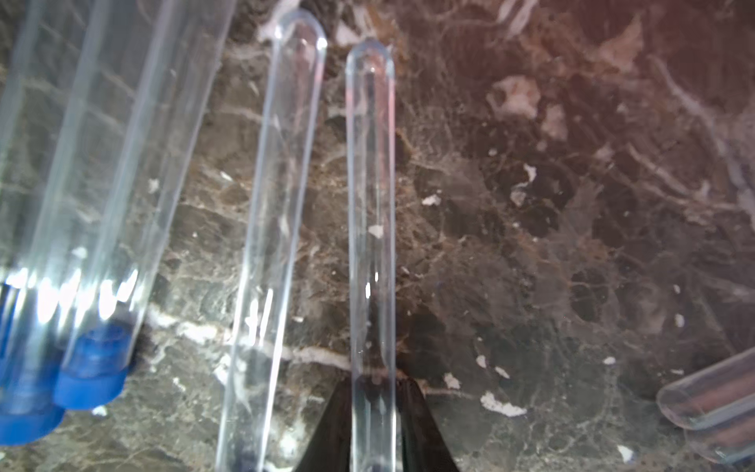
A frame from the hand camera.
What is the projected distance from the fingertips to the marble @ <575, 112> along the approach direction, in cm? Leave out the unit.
3.2
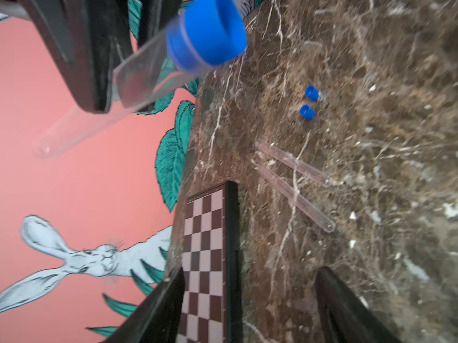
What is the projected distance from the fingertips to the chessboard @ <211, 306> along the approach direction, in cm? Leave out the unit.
11.7
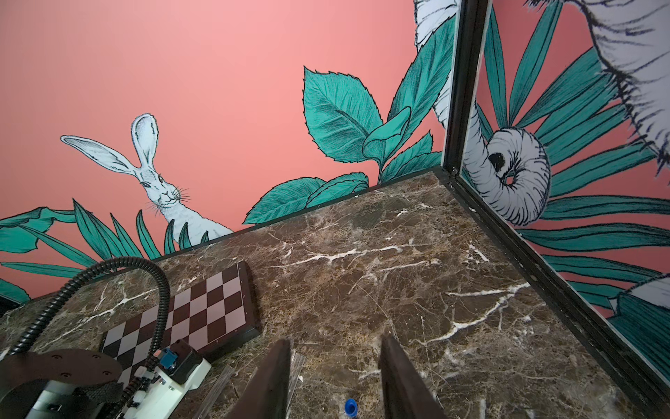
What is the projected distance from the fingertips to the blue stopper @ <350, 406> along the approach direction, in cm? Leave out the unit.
10.5
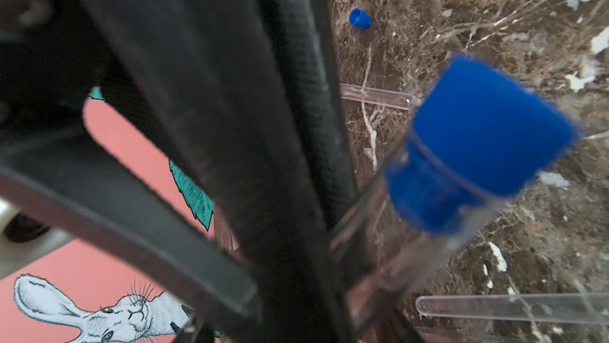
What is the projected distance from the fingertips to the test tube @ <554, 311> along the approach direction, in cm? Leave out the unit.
6.6
